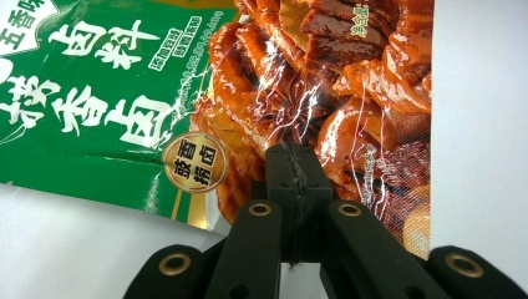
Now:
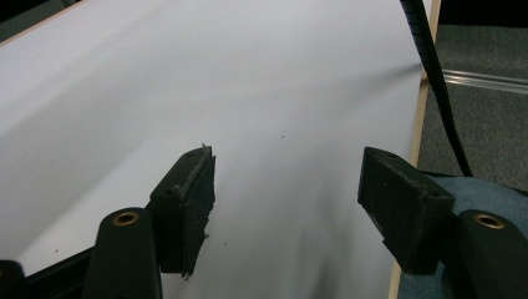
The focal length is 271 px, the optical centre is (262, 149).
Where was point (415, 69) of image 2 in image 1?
out of view
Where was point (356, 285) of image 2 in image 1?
out of view
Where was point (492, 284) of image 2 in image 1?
on the gripper
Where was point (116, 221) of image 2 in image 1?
on the gripper
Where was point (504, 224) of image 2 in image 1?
on the gripper
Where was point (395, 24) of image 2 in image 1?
out of view
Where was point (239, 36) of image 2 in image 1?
out of view
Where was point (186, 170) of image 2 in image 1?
on the gripper
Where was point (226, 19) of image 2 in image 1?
out of view
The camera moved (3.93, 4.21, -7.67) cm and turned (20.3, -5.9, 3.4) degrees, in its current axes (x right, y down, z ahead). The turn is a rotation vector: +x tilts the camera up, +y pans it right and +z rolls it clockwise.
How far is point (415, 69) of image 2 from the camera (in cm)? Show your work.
Match in image 1: out of view, so can't triangulate
Estimated depth ~ 21.2 cm
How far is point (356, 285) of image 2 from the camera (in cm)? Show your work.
Match in image 1: out of view, so can't triangulate
Estimated depth ~ 12.0 cm
